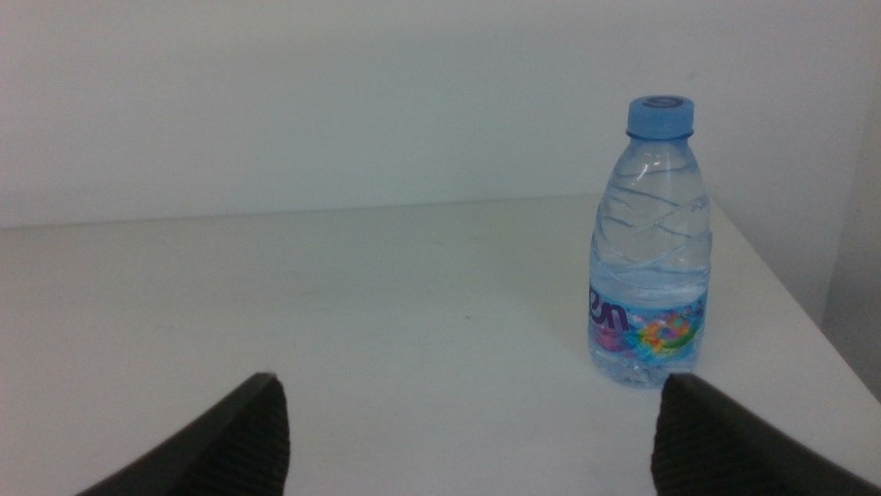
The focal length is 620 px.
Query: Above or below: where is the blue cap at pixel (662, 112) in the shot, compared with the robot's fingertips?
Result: above
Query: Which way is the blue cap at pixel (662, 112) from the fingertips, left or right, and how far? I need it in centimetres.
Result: right: 10.3
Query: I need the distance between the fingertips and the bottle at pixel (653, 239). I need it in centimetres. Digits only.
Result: 24.4
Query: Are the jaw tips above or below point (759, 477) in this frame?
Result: above
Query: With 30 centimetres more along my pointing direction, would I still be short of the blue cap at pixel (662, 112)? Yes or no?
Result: no
